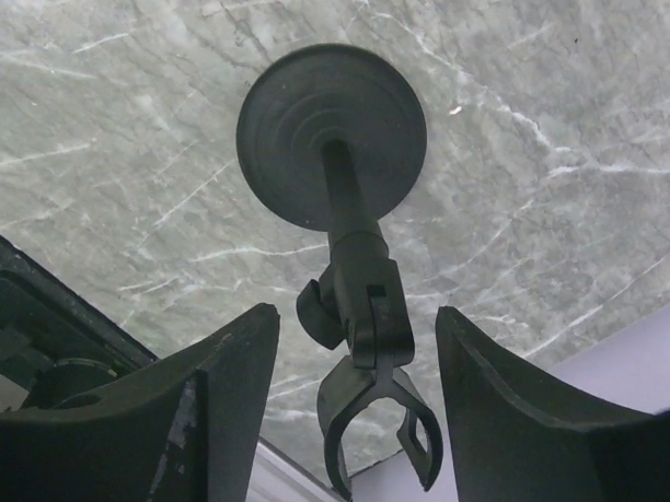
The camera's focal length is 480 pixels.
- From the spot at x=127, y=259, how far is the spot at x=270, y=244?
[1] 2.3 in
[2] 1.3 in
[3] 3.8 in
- [3] 3.8 in
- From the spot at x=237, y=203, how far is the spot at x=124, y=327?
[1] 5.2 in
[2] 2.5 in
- [1] 5.2 in
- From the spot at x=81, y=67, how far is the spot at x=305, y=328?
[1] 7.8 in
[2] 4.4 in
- [1] 7.8 in
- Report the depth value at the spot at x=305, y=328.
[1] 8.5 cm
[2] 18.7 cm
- [2] 18.7 cm
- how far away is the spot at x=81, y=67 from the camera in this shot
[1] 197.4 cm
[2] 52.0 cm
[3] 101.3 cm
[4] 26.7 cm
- [4] 26.7 cm
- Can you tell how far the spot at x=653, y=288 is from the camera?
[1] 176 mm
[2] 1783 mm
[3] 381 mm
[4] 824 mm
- [3] 381 mm
